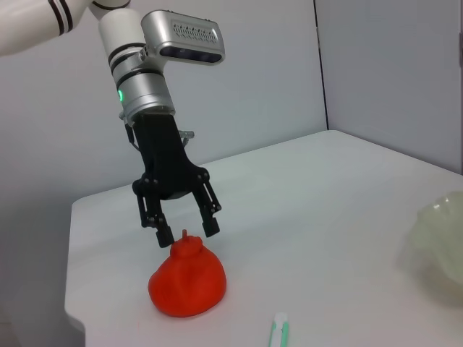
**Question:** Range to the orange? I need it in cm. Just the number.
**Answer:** 45.8

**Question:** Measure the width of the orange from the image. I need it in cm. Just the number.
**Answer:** 7.4

